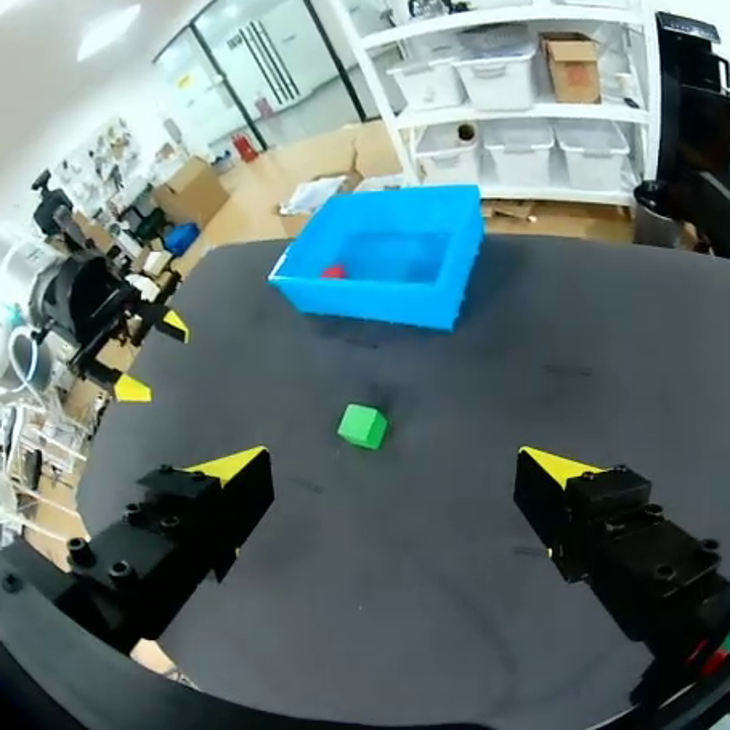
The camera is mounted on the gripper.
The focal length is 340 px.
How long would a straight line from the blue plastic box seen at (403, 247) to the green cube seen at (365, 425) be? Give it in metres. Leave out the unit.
0.252

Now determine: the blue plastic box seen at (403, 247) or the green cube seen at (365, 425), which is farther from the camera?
blue plastic box

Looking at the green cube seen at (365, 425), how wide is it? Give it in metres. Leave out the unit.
0.038

